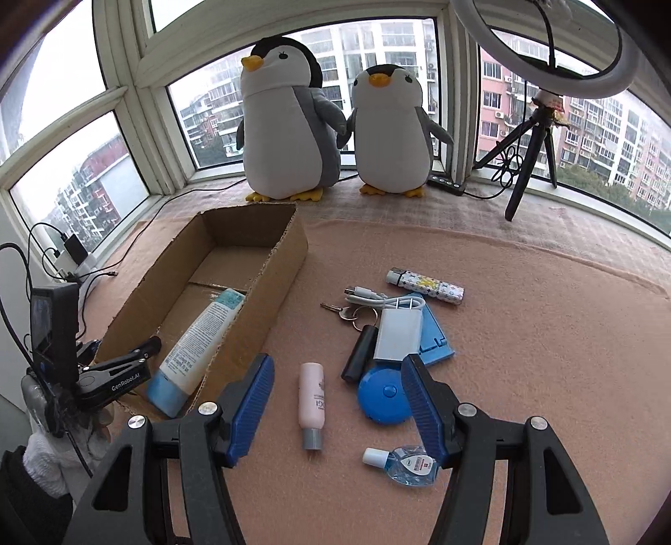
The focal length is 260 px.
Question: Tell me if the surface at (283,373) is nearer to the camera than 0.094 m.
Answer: no

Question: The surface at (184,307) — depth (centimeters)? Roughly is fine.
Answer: 29 cm

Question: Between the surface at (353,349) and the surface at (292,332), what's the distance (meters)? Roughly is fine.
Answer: 0.06 m

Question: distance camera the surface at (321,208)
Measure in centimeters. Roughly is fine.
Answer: 39 cm

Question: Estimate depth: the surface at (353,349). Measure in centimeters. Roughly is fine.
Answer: 23 cm

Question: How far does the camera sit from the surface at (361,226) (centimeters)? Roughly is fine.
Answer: 34 cm

